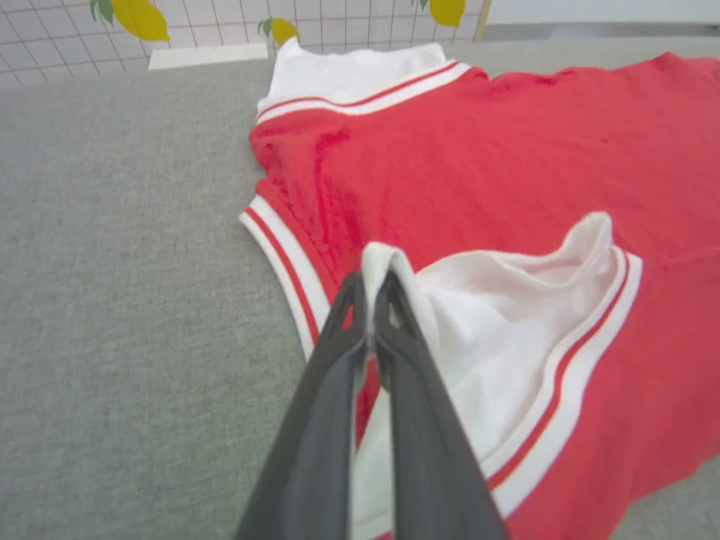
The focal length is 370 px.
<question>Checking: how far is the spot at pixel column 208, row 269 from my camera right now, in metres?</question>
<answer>0.163</answer>
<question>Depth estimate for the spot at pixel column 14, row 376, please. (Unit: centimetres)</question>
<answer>13.7</answer>
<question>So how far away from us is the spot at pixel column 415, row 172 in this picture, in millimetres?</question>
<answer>200</answer>
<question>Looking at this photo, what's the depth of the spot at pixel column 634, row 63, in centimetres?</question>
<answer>30.1</answer>
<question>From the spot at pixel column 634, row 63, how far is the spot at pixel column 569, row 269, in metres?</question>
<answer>0.272</answer>
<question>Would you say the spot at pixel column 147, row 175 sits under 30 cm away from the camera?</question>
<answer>yes</answer>
